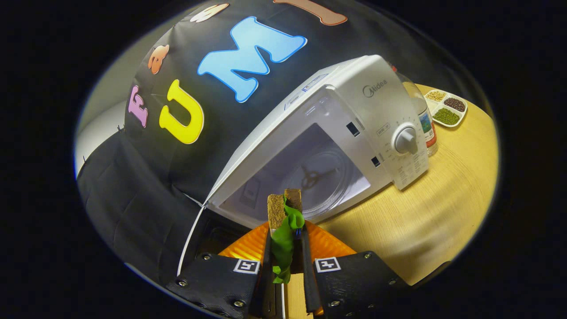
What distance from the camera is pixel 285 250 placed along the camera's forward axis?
0.099 m

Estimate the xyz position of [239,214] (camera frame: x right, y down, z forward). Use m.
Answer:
(-0.104, 0.123, 0.289)

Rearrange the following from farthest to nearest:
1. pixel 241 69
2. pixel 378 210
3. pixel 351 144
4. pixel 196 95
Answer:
pixel 196 95
pixel 241 69
pixel 378 210
pixel 351 144

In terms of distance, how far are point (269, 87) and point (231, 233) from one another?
19.74 inches

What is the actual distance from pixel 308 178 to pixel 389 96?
1.003ft

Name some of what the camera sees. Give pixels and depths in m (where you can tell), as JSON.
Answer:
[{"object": "white divided dish", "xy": [446, 107]}, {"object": "wooden table", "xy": [434, 221]}, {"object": "toy sandwich", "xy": [283, 208], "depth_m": 0.128}, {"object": "round control dial", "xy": [405, 140], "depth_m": 0.127}, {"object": "white microwave", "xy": [376, 106], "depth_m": 0.112}, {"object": "glass turntable", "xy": [323, 177]}]

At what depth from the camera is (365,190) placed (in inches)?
9.12

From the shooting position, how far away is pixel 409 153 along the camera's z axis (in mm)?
145

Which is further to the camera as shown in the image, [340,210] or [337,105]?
[340,210]

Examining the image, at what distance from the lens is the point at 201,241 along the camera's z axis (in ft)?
0.613

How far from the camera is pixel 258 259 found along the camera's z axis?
73 mm

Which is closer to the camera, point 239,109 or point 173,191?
point 239,109

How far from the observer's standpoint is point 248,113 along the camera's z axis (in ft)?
1.655

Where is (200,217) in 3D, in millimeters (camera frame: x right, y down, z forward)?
(-162, 112, 221)

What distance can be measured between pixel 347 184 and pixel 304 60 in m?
0.443

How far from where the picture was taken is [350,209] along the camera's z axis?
270 millimetres

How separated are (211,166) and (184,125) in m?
0.290

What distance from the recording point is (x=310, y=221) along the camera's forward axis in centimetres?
29.5
